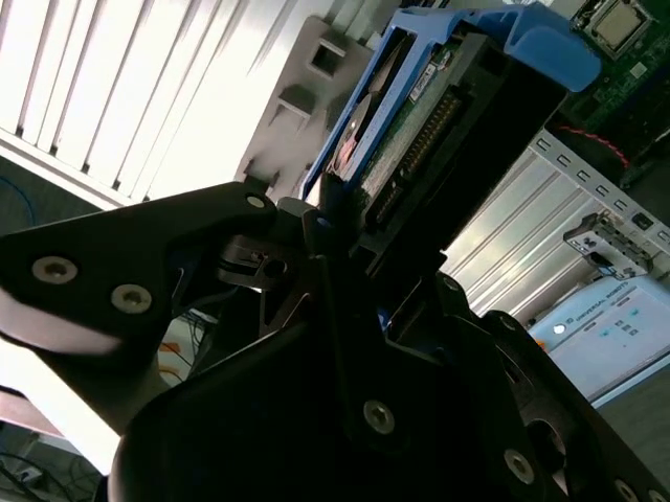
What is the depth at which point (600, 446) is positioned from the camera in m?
0.090

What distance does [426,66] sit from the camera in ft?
0.433

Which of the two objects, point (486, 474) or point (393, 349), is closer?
point (486, 474)

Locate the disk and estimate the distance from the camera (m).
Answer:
(419,116), 0.117 m

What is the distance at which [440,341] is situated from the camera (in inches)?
4.11

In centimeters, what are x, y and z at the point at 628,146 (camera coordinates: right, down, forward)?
(28.8, -10.0, 40.1)

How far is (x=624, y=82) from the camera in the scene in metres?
0.421

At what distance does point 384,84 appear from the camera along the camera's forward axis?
171 millimetres

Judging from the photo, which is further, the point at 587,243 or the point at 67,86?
the point at 67,86

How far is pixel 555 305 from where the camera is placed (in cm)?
57.3

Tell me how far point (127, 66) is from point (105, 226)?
447 mm

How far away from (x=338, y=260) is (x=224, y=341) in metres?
1.367

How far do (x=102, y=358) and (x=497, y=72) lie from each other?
0.340 ft

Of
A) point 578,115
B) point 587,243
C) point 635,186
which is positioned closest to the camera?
point 587,243

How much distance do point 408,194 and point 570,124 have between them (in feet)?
0.837

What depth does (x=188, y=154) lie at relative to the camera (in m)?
0.496

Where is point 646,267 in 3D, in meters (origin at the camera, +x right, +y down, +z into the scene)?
(0.309, 0.018, 0.406)

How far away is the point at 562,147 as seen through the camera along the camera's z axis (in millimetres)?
304
